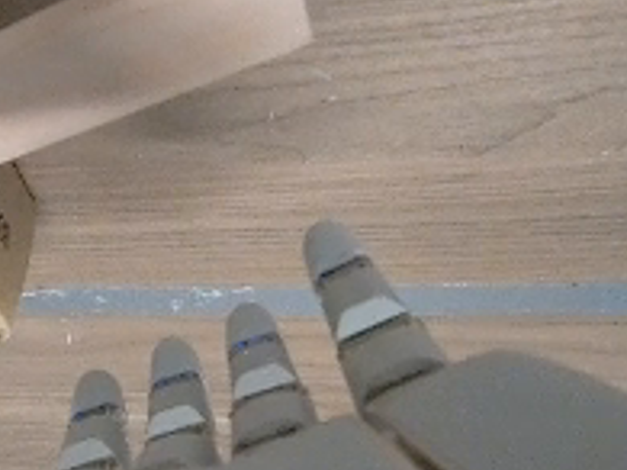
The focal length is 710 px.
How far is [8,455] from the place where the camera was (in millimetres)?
432

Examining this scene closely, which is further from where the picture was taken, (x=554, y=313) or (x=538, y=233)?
(x=554, y=313)

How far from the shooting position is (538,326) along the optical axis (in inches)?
14.97

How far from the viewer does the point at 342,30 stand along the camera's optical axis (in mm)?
264

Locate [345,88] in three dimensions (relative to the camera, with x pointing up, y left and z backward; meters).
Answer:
(0.047, -0.008, -0.279)

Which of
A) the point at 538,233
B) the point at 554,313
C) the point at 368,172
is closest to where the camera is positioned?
the point at 368,172

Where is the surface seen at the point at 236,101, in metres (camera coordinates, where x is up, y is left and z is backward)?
(0.045, 0.030, -0.276)

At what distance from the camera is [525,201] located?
0.33m

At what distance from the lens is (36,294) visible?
33.2cm

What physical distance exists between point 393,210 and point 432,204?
14 millimetres

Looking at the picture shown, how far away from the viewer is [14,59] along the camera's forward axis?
0.535 feet

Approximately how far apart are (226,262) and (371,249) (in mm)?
61

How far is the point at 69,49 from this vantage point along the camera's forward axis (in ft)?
0.54

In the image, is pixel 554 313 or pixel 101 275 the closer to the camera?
pixel 101 275

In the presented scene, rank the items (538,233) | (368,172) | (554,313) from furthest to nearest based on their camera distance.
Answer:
(554,313)
(538,233)
(368,172)

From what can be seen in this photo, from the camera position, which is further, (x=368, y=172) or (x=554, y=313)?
(x=554, y=313)

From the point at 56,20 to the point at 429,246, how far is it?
0.689ft

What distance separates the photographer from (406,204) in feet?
1.05

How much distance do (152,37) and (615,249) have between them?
0.24 meters

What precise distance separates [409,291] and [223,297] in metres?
0.08

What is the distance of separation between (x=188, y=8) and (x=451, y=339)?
0.830 feet

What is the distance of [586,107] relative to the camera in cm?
30.0

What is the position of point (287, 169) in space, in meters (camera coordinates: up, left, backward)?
(0.024, 0.012, -0.301)
